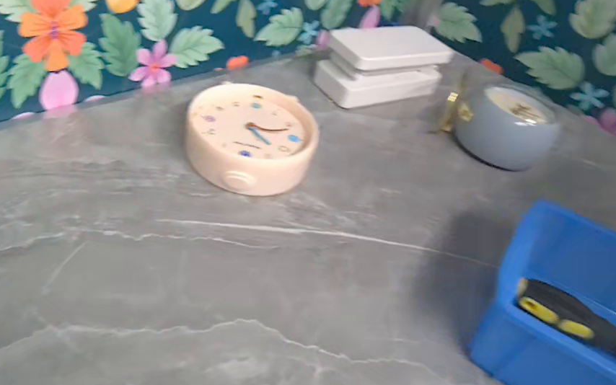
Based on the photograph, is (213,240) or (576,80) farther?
(576,80)

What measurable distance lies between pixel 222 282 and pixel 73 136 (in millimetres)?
215

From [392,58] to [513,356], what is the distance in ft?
1.08

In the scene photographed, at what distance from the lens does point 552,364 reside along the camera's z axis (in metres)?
0.35

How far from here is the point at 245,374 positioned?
32.2 cm

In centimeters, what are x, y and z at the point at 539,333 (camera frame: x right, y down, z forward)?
(12.7, 7.7, 34.3)

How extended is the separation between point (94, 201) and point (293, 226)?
0.17m

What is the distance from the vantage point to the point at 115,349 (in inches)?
11.93

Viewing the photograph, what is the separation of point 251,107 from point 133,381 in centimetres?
29.3

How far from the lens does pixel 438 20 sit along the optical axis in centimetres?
83.9

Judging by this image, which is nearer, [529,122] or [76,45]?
[76,45]

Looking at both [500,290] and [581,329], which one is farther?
[581,329]

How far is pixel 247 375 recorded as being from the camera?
323mm

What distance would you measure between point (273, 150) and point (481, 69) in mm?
400

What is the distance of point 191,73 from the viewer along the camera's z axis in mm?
615

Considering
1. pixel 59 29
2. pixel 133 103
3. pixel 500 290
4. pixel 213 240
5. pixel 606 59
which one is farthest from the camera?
pixel 606 59

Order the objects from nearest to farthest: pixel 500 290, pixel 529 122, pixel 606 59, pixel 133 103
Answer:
pixel 500 290, pixel 133 103, pixel 529 122, pixel 606 59

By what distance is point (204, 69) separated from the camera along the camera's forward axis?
62.7cm

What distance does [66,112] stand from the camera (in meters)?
0.47

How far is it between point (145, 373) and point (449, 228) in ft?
0.99

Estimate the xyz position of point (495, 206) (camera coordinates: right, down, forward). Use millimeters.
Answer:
(163, 12, 534)

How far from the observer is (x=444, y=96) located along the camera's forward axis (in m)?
0.68

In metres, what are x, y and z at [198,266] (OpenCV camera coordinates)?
(-0.087, 0.055, 0.373)
